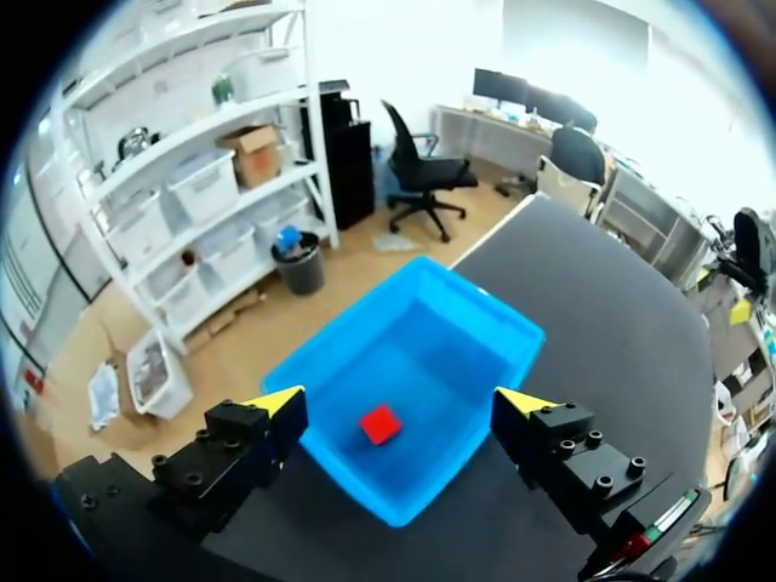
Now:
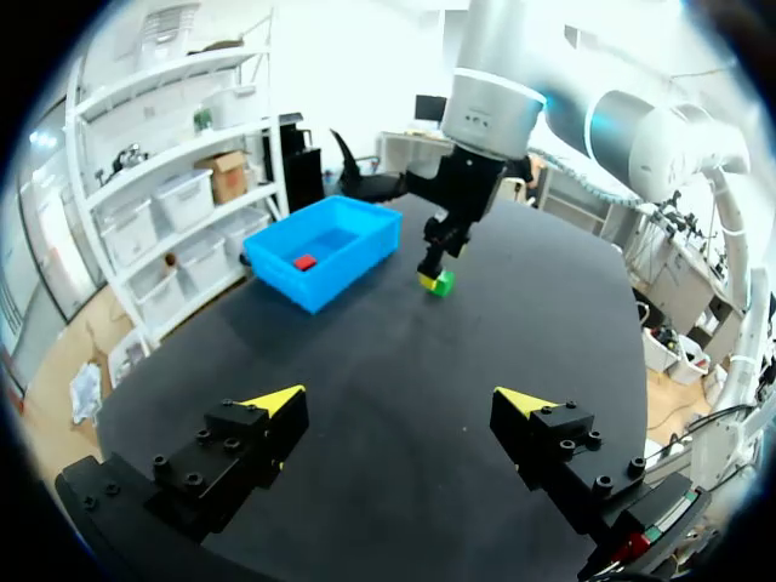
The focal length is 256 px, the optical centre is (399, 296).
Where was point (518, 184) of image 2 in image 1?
[593, 190]
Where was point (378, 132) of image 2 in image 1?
[433, 105]
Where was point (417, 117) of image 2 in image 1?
[476, 92]
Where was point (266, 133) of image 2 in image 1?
[303, 104]
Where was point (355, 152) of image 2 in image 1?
[411, 127]
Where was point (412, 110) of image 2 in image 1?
[471, 85]
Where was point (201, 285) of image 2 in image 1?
[228, 279]
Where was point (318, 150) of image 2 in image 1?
[367, 124]
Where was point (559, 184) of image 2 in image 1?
[626, 188]
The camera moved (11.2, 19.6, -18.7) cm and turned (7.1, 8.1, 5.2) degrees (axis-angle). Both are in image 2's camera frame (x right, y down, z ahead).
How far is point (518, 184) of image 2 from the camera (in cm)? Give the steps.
Same point in image 1: (593, 190)
Lens distortion: too large to triangulate
Estimated depth ≈ 153.5 cm
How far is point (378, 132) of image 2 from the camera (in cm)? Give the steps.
Same point in image 1: (433, 105)
Lens distortion: too large to triangulate
Estimated depth ≈ 244.6 cm
